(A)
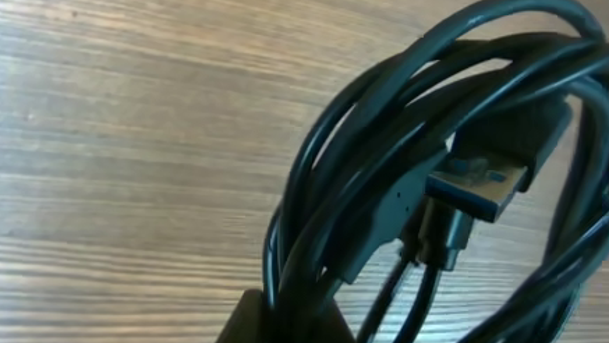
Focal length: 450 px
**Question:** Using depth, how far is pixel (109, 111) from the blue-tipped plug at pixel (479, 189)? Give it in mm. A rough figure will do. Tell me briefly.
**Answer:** Around 218 mm, point to point.

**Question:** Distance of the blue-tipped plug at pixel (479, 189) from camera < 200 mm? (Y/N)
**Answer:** Y

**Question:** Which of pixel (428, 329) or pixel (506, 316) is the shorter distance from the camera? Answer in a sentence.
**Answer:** I'd say pixel (506, 316).

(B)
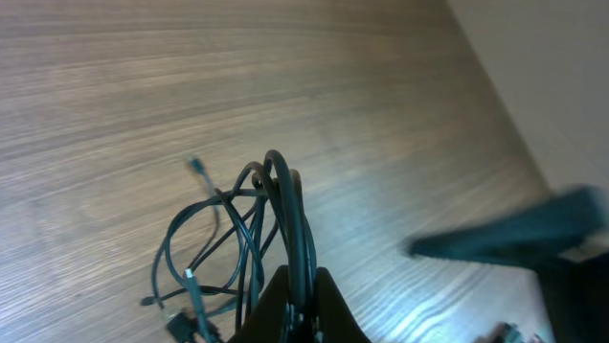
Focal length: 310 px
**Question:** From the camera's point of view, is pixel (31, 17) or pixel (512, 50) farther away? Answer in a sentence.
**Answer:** Pixel (512, 50), it's more distant.

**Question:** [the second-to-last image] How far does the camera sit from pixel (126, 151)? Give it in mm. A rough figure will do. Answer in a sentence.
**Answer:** It's 271 mm away.

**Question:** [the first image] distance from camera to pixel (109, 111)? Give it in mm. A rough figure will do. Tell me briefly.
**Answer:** 263 mm.

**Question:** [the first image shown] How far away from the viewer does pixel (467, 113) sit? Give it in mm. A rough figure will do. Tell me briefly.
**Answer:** Around 104 mm.

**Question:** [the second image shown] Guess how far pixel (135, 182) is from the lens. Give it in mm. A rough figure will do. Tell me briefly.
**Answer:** 350 mm.

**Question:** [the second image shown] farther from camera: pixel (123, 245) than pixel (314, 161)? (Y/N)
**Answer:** N

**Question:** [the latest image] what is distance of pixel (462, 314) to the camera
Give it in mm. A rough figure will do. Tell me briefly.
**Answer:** Depth: 509 mm.

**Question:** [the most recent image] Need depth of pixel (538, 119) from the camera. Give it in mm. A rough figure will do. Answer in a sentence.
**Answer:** Pixel (538, 119) sits about 758 mm away.

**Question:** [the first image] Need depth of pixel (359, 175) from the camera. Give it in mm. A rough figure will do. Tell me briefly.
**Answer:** Estimated at 95 mm.

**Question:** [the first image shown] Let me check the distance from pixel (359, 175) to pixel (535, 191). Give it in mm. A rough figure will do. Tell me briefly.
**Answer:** 357 mm

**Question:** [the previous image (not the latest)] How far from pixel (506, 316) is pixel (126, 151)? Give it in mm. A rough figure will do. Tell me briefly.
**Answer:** Best guess: 222 mm.

